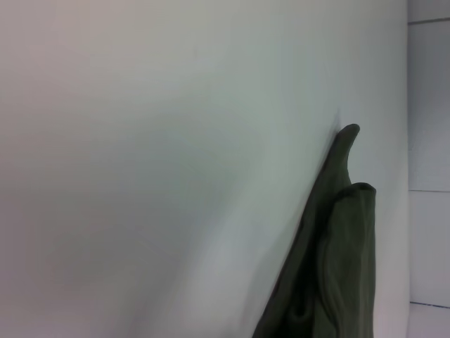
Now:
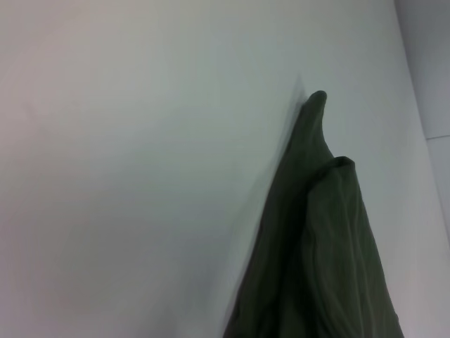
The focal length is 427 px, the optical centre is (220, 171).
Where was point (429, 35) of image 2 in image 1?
[431, 97]
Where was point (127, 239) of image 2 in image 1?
[234, 202]
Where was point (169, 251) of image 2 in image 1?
[252, 220]
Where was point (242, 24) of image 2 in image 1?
[314, 57]
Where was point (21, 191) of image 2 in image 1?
[195, 147]
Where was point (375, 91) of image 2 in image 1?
[382, 136]
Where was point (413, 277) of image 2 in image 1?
[381, 310]
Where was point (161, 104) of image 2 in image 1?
[264, 107]
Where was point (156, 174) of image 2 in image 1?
[254, 159]
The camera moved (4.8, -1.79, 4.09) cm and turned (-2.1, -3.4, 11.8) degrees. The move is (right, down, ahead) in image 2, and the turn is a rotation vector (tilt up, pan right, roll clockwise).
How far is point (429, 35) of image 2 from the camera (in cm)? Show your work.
Same point in image 1: (431, 97)
Lens distortion: small
Without the rotation = (431, 97) rotated by (2.1, 3.4, -11.8) degrees = (443, 32)
Shift in x = 443 − 429 = 14 px
Pixels from centre = 443 − 220 = 223 px
Depth = (focal length × move right − pixels from centre × move ahead) ÷ shift = (427 × 4.8 − 223 × 4.09) ÷ 14 = (2049.6 − 912.07) ÷ 14 = 1137.53 ÷ 14 = 81.3 cm
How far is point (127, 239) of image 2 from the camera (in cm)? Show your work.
Same point in image 1: (234, 202)
Lens distortion: small
Without the rotation = (234, 202) rotated by (2.1, 3.4, -11.8) degrees = (264, 180)
Shift in x = 264 − 127 = 137 px
Pixels from centre = 264 − 220 = 44 px
Depth = (focal length × move right − pixels from centre × move ahead) ÷ shift = (427 × 4.8 − 44 × 4.09) ÷ 137 = (2049.6 − 179.96) ÷ 137 = 1869.64 ÷ 137 = 13.6 cm
